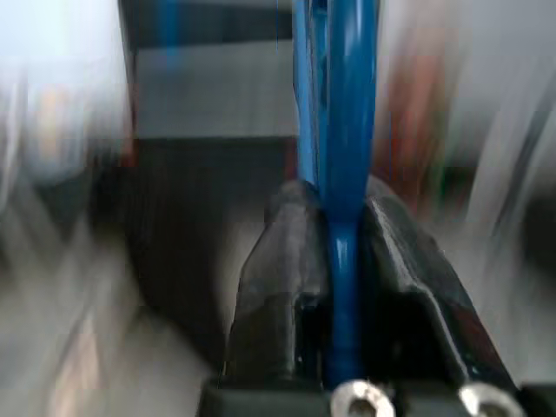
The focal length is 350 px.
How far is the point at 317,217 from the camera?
7.1 centimetres

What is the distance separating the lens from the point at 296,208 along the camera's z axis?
0.074m

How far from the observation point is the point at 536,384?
61 millimetres

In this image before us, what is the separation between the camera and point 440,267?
0.206 feet

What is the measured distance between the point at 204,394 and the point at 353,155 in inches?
1.91

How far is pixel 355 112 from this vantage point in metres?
0.063

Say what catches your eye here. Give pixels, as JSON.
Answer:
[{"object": "blue hanger", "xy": [340, 130]}]

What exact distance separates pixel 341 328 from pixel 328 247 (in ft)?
0.055

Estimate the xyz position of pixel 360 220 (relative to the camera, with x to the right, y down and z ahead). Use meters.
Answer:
(0.017, 0.004, 0.071)

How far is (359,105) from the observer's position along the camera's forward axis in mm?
63

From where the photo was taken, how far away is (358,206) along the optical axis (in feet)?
0.229

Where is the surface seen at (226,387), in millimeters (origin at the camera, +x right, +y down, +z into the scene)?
(-8, 30, 57)

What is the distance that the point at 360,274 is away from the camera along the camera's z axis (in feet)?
0.227

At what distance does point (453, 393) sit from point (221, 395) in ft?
0.124
